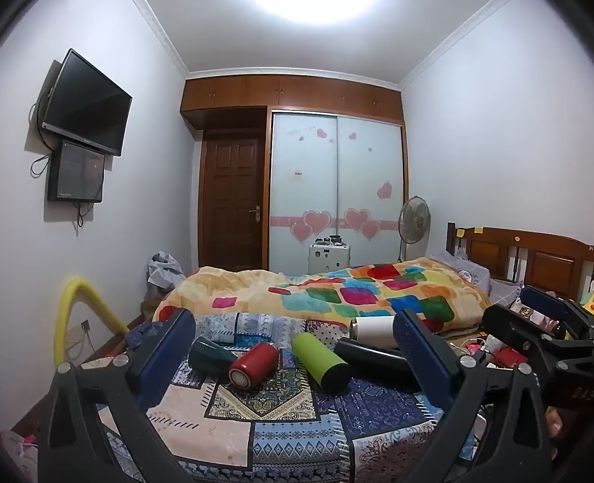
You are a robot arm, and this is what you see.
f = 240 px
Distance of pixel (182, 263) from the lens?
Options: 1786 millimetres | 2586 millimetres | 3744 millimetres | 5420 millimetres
2586 millimetres
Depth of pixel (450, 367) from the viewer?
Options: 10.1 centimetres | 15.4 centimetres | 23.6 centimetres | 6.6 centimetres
6.6 centimetres
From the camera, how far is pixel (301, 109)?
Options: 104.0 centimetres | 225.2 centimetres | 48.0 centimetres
225.2 centimetres
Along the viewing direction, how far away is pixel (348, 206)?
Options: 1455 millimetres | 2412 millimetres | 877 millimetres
2412 millimetres
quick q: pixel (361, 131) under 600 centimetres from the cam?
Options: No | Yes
Yes
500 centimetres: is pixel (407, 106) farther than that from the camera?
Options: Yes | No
No
